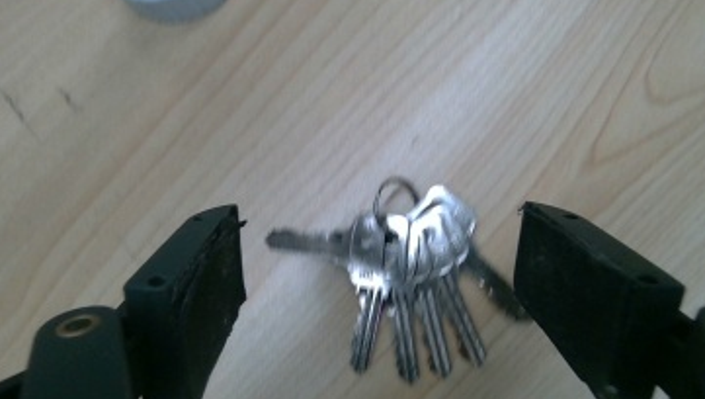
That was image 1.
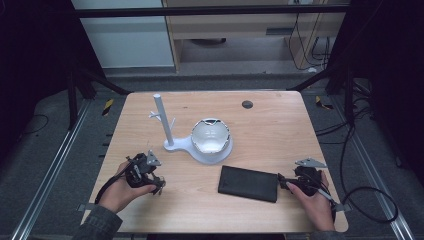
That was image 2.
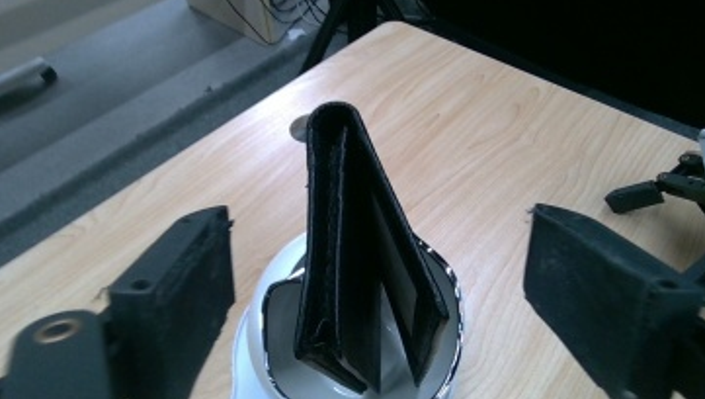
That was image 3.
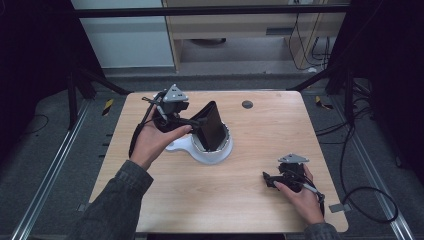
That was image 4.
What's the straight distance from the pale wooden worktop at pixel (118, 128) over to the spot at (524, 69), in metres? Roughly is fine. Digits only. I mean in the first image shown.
0.16
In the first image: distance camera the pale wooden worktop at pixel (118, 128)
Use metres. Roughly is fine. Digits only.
0.17
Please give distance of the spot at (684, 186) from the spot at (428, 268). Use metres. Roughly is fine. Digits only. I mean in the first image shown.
0.08
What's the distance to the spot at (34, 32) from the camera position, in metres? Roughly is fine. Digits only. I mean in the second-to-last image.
1.03
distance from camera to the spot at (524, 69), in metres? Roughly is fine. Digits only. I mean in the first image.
0.15
